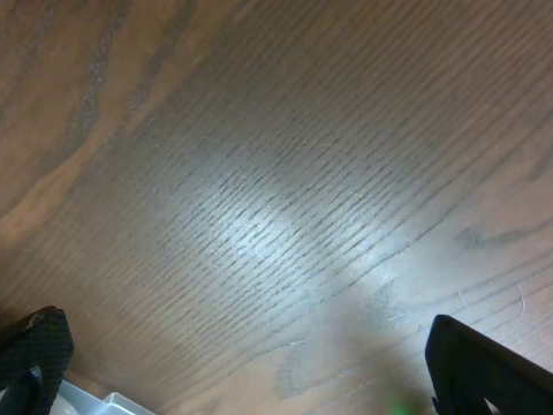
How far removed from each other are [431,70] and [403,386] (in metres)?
0.239

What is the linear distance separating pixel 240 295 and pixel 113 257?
3.23 inches

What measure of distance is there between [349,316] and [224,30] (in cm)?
19.5

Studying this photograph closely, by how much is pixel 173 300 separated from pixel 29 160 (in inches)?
4.59

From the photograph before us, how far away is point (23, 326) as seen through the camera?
0.074 m

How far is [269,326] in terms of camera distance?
256 millimetres

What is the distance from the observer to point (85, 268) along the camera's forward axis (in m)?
0.215

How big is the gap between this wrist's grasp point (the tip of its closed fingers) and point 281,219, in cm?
12.7

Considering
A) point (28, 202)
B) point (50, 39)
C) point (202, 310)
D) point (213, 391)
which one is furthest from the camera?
point (213, 391)

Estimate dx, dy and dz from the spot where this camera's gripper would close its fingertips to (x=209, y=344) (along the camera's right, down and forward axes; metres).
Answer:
(-0.038, 0.060, 0.162)

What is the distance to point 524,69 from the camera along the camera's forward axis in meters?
0.197

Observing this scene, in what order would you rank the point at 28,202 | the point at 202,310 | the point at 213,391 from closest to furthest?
1. the point at 28,202
2. the point at 202,310
3. the point at 213,391

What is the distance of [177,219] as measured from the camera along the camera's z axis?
20.9 centimetres

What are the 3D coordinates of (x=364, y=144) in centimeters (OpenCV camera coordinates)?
(4.6, -3.3, 20.4)

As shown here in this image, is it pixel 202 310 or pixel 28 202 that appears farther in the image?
pixel 202 310

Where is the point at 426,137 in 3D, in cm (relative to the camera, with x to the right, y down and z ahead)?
(8.0, -3.7, 20.7)

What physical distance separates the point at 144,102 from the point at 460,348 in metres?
0.162

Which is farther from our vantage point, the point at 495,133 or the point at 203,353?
the point at 203,353

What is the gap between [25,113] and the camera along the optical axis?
171 mm

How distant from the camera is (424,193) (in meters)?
0.223

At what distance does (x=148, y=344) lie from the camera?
0.249 meters

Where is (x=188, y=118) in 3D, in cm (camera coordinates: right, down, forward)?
(-4.4, -4.5, 18.4)

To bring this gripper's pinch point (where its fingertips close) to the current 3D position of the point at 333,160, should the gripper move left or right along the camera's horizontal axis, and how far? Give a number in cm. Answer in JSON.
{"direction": "right", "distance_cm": 3.9}

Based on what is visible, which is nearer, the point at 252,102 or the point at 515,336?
the point at 252,102

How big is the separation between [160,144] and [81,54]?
0.178ft

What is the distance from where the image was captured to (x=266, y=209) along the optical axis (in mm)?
213

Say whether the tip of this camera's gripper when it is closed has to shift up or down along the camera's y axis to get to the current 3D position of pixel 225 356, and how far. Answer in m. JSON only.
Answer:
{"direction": "down", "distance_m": 0.072}
